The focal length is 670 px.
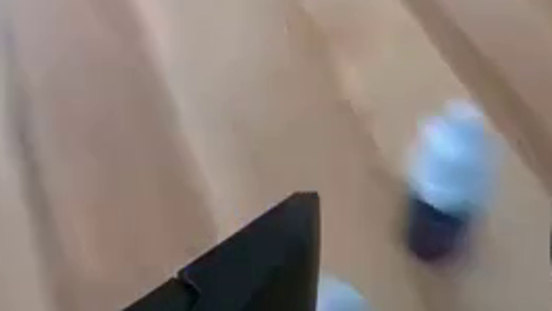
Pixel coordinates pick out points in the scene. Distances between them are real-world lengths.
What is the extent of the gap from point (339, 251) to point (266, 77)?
67 millimetres

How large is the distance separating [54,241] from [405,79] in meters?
0.111

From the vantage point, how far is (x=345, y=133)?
0.201 metres

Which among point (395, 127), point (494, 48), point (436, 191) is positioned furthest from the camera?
point (494, 48)

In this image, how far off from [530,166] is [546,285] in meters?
0.038

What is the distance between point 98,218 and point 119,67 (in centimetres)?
5.7

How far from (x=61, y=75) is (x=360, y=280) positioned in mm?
115

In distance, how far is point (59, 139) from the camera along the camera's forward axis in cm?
20.4

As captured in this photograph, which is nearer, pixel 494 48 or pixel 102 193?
pixel 102 193

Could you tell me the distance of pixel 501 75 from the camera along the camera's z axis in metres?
0.213

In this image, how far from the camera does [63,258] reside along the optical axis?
179 mm

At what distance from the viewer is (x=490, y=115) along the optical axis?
0.203 m

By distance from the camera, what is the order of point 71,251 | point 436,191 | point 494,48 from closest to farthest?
point 436,191 → point 71,251 → point 494,48

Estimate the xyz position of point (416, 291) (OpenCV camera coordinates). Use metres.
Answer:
(0.035, 0.034, 0.167)

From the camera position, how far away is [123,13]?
0.784 feet

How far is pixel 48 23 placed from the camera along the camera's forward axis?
0.777 feet

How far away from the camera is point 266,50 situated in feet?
0.736

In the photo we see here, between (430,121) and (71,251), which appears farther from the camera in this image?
(430,121)

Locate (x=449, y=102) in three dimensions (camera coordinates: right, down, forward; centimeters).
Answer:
(5.5, -1.7, 20.7)

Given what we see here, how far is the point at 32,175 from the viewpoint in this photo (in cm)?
19.7

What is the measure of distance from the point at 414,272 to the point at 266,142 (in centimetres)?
5.9

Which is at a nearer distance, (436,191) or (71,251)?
(436,191)

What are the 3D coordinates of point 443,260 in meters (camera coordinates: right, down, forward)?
(0.044, 0.027, 0.172)
